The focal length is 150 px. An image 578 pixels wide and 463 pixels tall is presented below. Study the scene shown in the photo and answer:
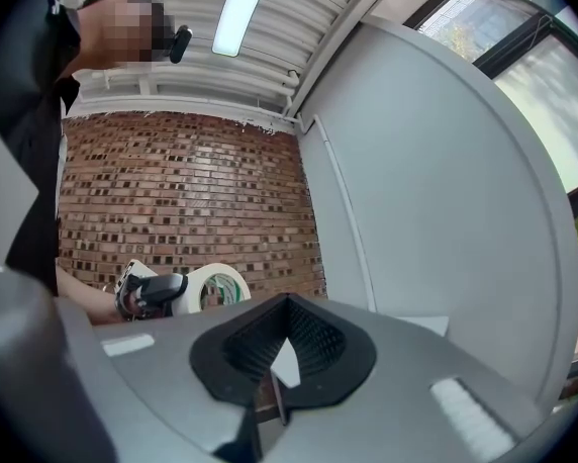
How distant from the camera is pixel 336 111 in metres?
0.972

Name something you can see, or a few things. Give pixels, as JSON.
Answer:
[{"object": "roll", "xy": [216, 287]}]

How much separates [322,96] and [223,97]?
3.622 ft

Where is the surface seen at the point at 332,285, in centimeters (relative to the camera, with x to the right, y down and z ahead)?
(32.0, 39.8, 107.4)

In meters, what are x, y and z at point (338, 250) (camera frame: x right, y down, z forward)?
(0.340, 0.132, 1.037)

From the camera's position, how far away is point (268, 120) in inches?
55.66

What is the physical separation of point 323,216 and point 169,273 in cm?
111.0

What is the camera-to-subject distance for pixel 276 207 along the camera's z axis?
1.151 m

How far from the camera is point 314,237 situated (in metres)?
1.231

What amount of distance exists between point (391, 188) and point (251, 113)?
153.6 centimetres

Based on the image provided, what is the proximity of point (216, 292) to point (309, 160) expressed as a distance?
1.295 meters

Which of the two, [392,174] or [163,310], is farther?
[392,174]

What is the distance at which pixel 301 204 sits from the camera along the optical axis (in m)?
1.268

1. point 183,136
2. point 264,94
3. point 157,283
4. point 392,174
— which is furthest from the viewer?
point 264,94

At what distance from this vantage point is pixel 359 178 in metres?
0.859

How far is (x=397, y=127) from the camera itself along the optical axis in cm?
59.5

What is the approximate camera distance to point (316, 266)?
1160 mm

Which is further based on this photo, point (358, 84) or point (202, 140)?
point (202, 140)
